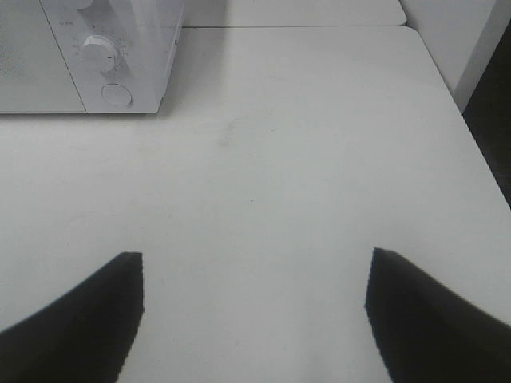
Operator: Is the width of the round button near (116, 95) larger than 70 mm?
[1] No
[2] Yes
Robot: [1] No
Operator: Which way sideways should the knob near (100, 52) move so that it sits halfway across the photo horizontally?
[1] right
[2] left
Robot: [1] right
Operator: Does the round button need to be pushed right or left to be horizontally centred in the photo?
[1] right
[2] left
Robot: [1] right
